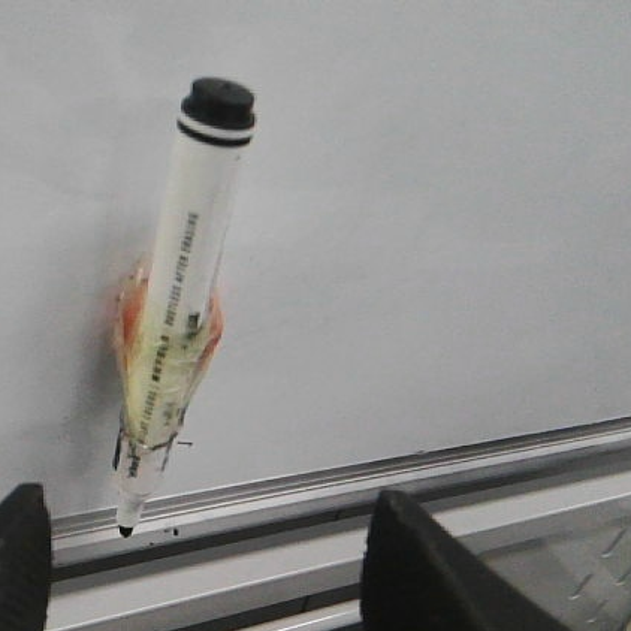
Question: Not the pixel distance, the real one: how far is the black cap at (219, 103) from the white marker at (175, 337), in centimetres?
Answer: About 5.7 centimetres.

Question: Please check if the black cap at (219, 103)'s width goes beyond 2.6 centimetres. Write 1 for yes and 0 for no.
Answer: 0

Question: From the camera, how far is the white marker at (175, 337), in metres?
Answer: About 0.172 metres.

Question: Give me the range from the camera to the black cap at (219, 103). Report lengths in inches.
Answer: About 5.4 inches.

